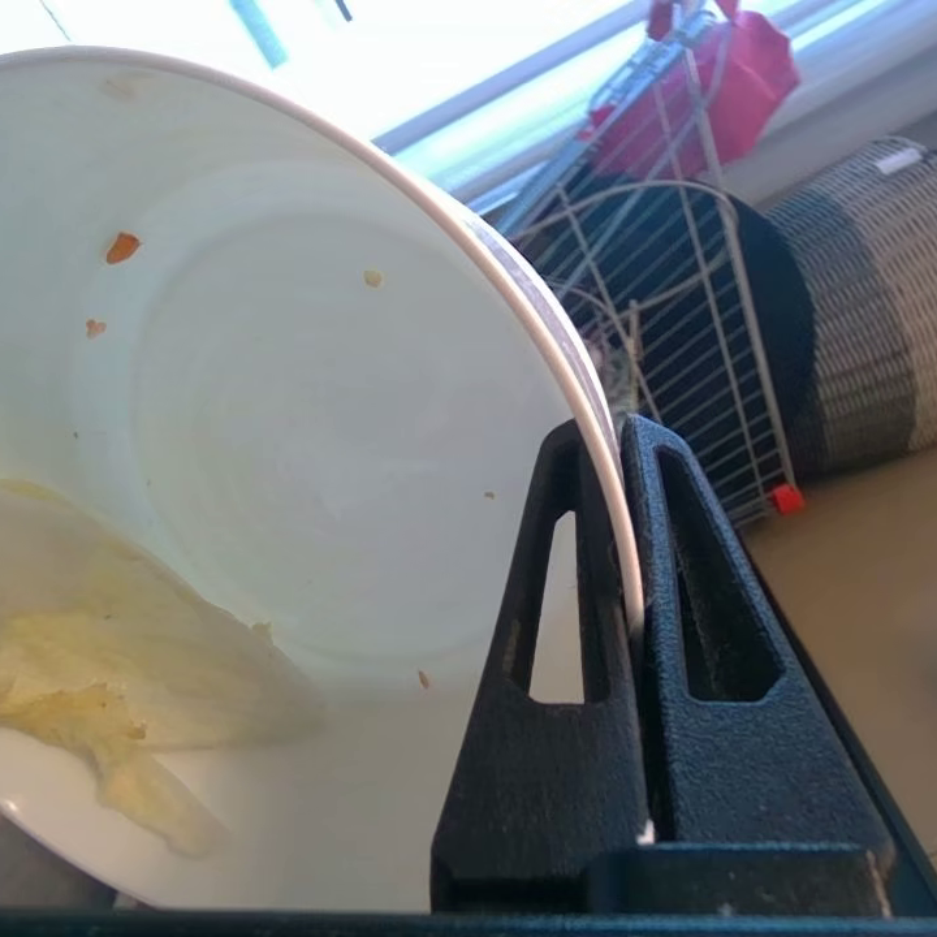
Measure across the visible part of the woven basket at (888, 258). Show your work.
Real size ≈ 41.0 cm
Opposite edges: (873, 143), (914, 451)
Size in the image = √((914 - 873)² + (451 - 143)²) = 311 px
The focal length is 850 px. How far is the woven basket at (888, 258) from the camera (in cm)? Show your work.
Depth = focal length × real size / size in the image = 850 × 41.0 / 311 = 112.1 cm
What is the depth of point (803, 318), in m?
1.007
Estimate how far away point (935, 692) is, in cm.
86.2
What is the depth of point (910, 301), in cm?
102.2
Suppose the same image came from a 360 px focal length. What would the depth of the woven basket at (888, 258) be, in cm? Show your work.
Depth = focal length × real size / size in the image = 360 × 41.0 / 311 = 47.5 cm
